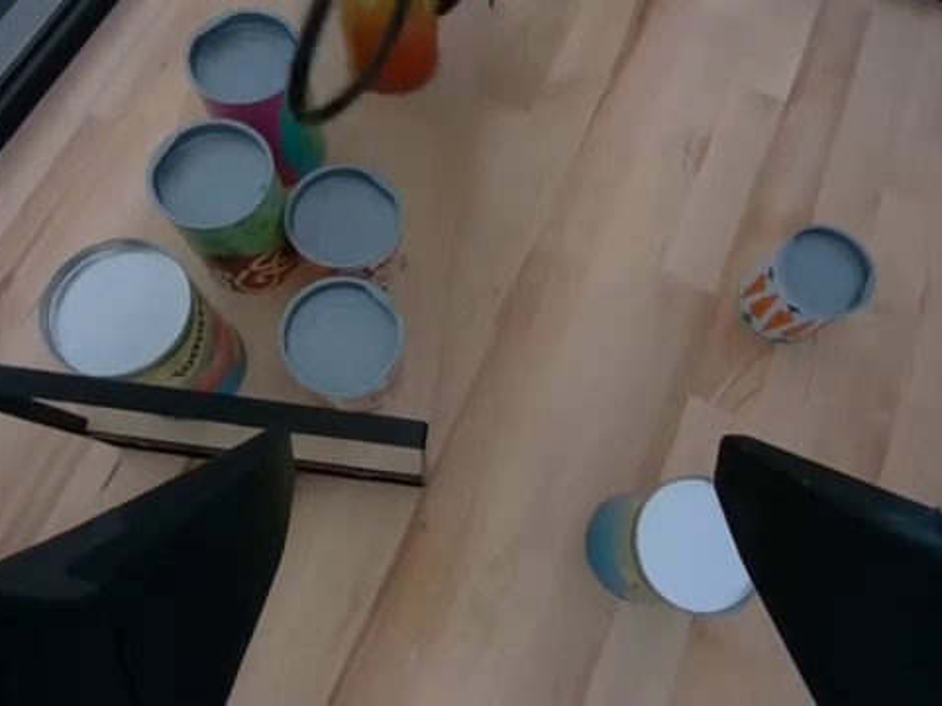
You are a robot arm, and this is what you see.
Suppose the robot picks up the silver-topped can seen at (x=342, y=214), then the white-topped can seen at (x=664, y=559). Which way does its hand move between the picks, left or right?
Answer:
Right
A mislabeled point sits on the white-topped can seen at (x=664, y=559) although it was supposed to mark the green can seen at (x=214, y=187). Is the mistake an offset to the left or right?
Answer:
Right
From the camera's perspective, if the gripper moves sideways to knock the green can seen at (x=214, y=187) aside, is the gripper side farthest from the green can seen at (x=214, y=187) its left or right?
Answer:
Right
